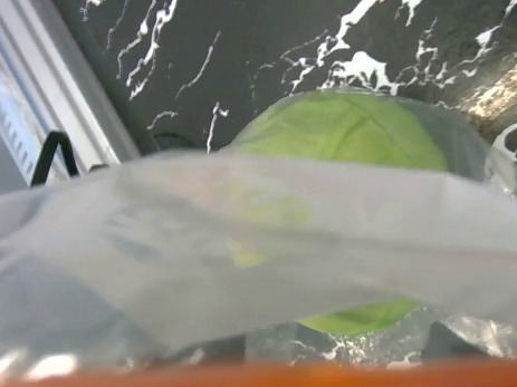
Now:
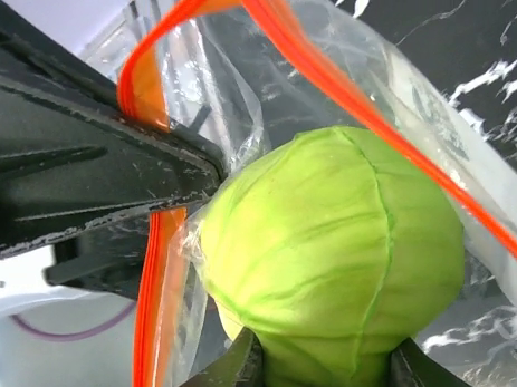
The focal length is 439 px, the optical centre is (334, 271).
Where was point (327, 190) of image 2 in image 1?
out of view
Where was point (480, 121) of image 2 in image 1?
[381, 65]
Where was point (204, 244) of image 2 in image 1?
out of view
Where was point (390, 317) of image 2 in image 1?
moved
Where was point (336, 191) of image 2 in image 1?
out of view
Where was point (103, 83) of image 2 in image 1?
moved
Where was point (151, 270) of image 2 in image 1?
moved
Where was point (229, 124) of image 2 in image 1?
[109, 140]
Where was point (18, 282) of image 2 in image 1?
out of view
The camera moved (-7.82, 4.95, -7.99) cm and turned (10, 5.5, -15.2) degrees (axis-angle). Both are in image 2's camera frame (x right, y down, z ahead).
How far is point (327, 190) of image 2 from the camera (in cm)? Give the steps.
In image 1: out of view, so can't triangulate
Depth by eye ~ 11.1 cm
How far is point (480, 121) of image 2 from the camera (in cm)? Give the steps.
In image 1: (381, 65)
Lens distortion: small
Corrected for the turn = (381, 65) rotated by (-10, -5.5, 15.2) degrees = (376, 165)
Shift in x = 376 - 480 = -104 px
Pixels from centre = 376 - 334 = 42 px
Depth = (focal length * move right - pixels from centre * move ahead) / shift = (439 * (-7.82) - 42 * (-7.99)) / (-104) = (-3432.98 - (-335.58)) / (-104) = -3097.4 / (-104) = 29.8 cm
